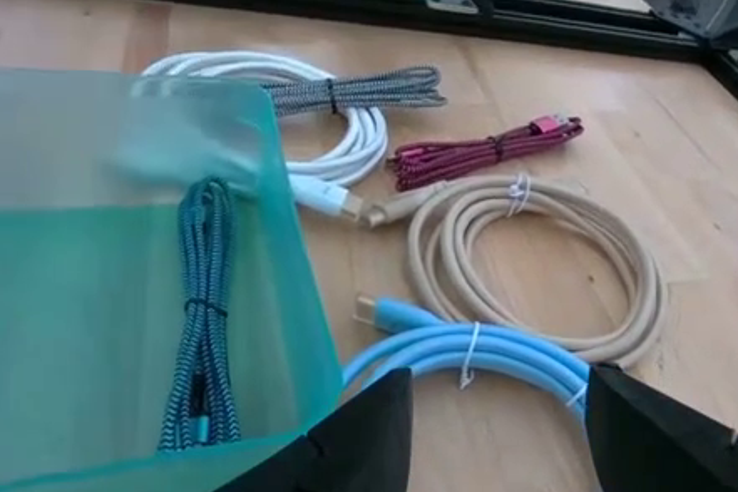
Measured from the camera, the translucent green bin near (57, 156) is 258 mm away.
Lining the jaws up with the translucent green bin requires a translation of 198 mm to the left and 27 mm up.
